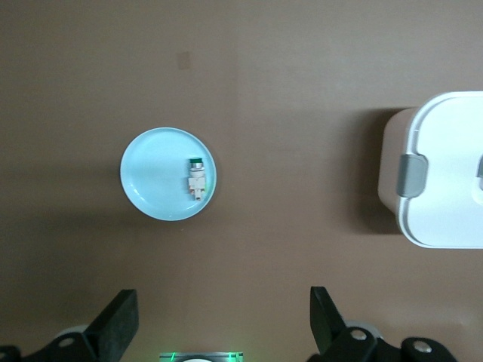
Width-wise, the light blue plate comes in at 187 mm.
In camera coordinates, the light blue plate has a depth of 575 mm.
